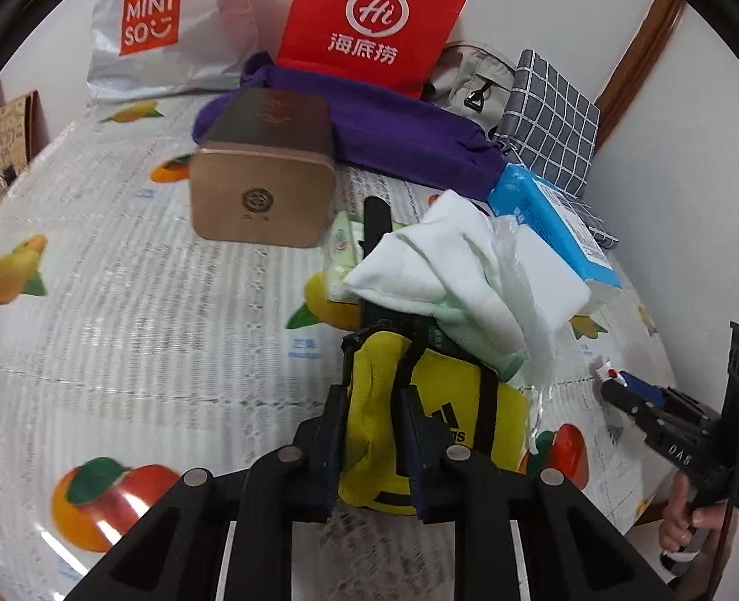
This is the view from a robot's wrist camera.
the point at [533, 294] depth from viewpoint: 0.213 meters
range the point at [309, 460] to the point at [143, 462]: 0.087 meters
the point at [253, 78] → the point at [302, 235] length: 0.263 meters
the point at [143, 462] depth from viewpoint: 0.092 meters
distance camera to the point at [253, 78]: 0.280 meters
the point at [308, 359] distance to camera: 0.149 meters
